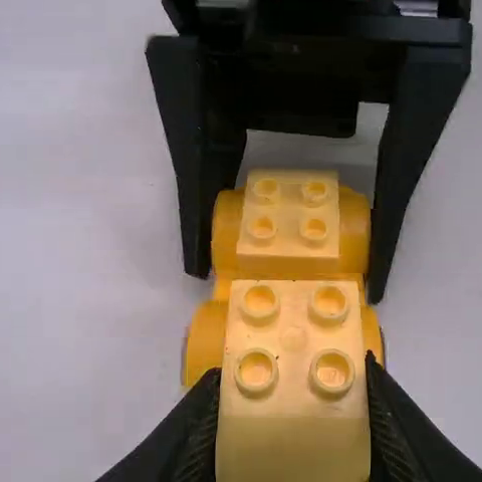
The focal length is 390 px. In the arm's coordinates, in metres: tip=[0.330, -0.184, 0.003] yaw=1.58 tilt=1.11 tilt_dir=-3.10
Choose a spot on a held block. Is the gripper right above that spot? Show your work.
Held block: pixel (291, 401)
Where the gripper would land: (294, 387)
Offset right in the image ≈ 0.000 m
Offset up in the image ≈ -0.006 m
Image right, in the arm's axes = (cos(yaw), sin(yaw)) = (cos(1.58), sin(1.58)) = (-0.009, 1.000)
Image up, in the arm's axes = (-sin(yaw), cos(yaw)) = (-1.000, -0.009)
Move = offset right * image right + offset up * image up = 0.000 * (-0.009, 1.000) + (-0.006) * (-1.000, -0.009) = (0.006, 0.000) m
Goal = tip + move = (0.330, -0.184) + (0.006, 0.000) = (0.336, -0.184) m
Distance to move = sqrt(0.006^2 + 0.000^2) = 0.006 m
Lined up (within 0.02 m)? 0.006 < 0.02, so yes
